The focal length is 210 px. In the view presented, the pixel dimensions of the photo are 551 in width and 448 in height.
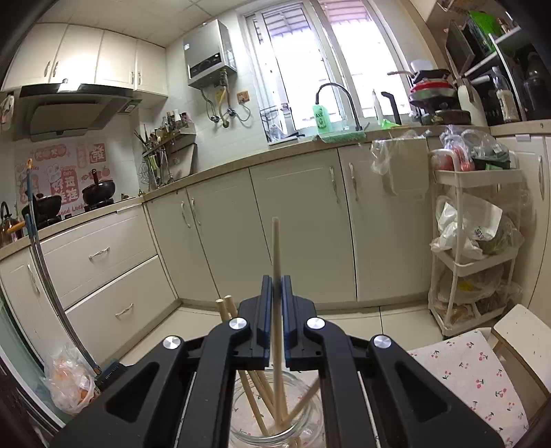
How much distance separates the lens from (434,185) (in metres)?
0.577

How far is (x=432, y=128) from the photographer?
57.4 centimetres

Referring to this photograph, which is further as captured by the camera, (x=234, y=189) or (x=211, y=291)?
(x=211, y=291)

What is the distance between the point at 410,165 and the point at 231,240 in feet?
2.724

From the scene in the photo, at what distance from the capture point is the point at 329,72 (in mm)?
1185

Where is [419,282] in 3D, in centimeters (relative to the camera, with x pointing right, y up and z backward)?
(63.5, -22.9, -77.2)

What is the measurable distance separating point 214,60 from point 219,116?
0.454m

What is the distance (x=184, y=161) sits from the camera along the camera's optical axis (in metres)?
1.479

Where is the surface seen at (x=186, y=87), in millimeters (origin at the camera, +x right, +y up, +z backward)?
(-764, 1215, -1370)

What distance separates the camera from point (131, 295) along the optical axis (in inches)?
37.58

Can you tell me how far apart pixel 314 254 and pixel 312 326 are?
0.842 meters

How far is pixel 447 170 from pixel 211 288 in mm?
1254

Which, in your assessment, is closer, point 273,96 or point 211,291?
point 211,291

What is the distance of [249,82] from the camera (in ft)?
4.107

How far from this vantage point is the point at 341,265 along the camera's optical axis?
880 millimetres

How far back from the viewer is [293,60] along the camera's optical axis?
48.63 inches

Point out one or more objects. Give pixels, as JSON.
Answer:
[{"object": "jar", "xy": [241, 414]}, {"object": "pale stool", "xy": [517, 331]}, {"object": "white trolley", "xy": [471, 266]}]

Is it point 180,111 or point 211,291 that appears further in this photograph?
point 180,111
